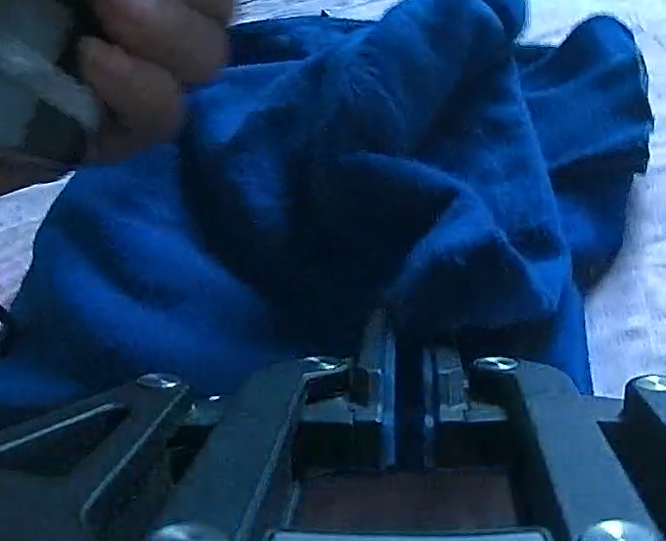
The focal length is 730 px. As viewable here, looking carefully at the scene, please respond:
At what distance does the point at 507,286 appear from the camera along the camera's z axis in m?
0.129

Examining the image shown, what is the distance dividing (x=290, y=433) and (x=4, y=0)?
0.390 ft

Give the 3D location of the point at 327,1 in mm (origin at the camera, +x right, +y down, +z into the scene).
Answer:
(-7, -222, 578)

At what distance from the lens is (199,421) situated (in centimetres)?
8.9

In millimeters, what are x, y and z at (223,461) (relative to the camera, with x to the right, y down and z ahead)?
(-11, 20, 74)

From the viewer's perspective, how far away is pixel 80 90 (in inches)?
6.22

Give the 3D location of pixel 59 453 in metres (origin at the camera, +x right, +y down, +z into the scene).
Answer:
(-0.032, 0.022, 0.080)

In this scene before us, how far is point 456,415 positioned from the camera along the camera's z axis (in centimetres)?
9.6

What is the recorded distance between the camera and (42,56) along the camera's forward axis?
15.1cm

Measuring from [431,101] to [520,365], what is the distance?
0.093m

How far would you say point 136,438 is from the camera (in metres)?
0.078

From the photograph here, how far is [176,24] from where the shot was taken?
16.7cm

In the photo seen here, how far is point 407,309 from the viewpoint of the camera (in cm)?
12.9

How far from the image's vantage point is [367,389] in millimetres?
101

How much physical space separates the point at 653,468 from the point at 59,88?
0.140 m
